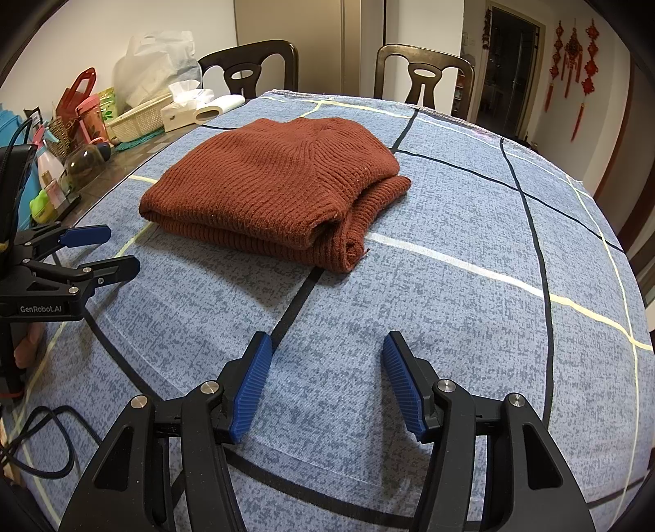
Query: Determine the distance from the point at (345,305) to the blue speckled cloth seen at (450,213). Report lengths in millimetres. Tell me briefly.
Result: 124mm or so.
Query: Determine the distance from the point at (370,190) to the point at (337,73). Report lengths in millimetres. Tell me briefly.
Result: 991mm or so.
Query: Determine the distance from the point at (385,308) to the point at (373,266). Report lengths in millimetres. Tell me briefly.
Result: 30mm or so.
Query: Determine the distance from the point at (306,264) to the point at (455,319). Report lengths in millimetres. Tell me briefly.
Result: 94mm or so.
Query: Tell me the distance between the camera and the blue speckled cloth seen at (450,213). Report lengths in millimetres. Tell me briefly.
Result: Close to 185mm.
